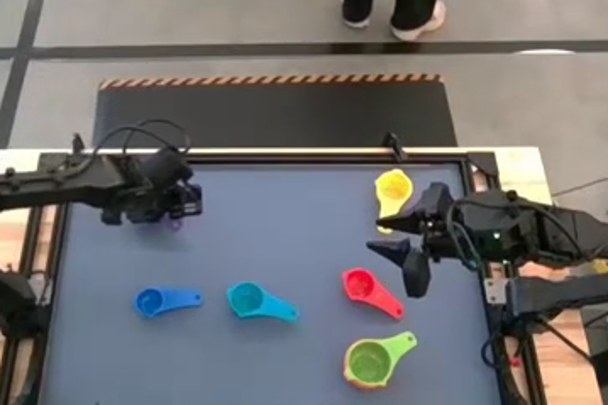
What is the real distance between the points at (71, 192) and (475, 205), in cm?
54.9
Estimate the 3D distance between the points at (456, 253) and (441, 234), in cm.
5.3
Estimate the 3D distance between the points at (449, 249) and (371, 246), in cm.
11.3
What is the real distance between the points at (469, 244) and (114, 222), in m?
0.619
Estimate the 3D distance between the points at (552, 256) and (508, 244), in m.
0.055
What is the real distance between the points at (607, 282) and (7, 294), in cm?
95.4
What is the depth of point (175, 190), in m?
0.997
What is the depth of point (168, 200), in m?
0.991
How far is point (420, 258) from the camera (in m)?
0.729
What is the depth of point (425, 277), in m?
0.729
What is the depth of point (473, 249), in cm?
73.6
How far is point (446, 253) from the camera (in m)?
0.758
